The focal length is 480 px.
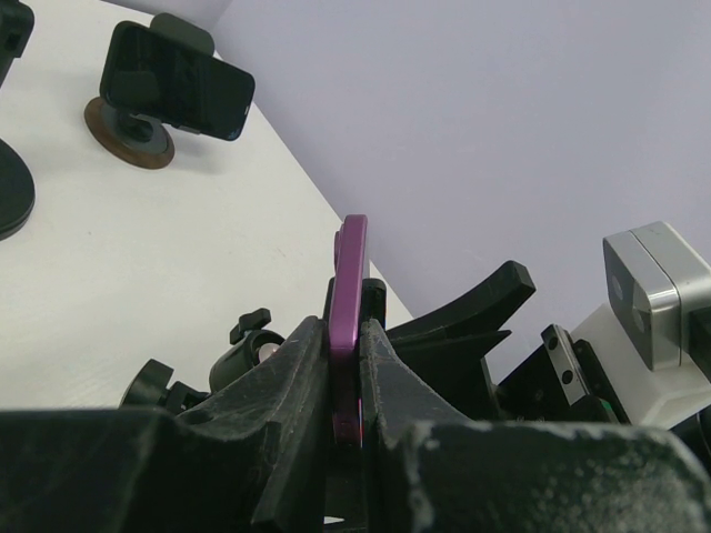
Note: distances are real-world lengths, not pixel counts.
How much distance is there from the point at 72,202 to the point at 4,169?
0.181 feet

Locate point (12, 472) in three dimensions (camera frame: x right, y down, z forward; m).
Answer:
(-0.022, 0.013, 0.031)

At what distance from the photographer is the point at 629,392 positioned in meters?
0.183

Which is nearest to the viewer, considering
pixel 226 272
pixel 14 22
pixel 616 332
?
pixel 616 332

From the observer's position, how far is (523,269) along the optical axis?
0.239 m

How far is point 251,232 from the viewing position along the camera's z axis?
1.860 ft

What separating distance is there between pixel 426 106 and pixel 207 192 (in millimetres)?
344

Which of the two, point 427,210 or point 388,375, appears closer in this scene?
point 388,375

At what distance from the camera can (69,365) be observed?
32.9cm

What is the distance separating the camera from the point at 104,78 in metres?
0.412

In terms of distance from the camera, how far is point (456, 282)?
0.746 m

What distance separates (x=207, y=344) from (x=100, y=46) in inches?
15.14

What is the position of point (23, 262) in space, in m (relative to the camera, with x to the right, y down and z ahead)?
(-0.239, -0.003, 0.347)

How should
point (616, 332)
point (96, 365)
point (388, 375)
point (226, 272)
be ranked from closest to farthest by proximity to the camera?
point (388, 375) → point (616, 332) → point (96, 365) → point (226, 272)

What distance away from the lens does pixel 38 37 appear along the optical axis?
19.30 inches

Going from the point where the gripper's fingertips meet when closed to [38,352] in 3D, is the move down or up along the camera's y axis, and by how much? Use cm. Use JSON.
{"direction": "down", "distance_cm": 3.9}

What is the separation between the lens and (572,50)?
0.612 meters

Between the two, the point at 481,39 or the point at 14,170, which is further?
the point at 481,39

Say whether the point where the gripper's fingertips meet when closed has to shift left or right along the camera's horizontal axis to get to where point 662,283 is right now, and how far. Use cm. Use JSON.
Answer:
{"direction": "right", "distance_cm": 10.8}

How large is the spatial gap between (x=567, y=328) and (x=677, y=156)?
0.873 feet

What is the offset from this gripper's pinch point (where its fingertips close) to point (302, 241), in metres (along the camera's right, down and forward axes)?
(-0.066, -0.051, 0.486)

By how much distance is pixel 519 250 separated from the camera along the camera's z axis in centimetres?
69.7

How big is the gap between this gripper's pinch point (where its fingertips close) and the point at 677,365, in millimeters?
122

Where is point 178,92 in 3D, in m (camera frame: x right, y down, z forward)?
(-0.168, -0.165, 0.459)

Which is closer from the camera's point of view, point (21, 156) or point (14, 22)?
point (14, 22)

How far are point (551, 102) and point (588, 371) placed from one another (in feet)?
1.742

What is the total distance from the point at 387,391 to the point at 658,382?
0.137 metres
